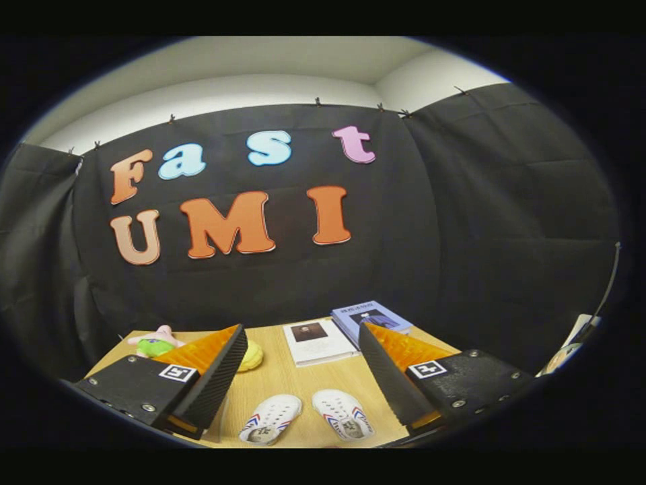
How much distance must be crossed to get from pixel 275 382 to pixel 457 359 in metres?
0.54

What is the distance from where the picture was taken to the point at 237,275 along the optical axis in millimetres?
779

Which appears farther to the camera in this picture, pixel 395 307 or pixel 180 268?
pixel 395 307

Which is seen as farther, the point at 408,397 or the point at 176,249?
the point at 176,249

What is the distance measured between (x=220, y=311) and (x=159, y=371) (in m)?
0.82

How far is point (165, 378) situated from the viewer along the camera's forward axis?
2.15 inches

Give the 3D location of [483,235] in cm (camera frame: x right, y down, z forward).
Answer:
(70.5, -4.4, 77.8)

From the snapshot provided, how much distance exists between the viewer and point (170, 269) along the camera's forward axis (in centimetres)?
70.9

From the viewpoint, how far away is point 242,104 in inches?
39.74

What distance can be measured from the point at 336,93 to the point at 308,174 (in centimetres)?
93.3

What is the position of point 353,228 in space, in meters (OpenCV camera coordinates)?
(0.125, -0.068, 0.888)

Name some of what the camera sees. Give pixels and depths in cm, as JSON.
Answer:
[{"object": "white book", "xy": [318, 341], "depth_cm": 62.8}, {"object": "blue book", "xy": [369, 316], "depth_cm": 69.1}, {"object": "wooden table", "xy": [296, 384], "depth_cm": 43.6}]

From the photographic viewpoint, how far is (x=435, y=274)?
3.317ft

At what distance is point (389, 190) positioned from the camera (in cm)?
93.2

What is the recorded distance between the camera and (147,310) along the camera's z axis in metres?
0.68

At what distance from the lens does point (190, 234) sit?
0.73m

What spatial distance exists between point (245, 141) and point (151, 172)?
42.7 centimetres

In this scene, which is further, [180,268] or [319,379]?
[180,268]
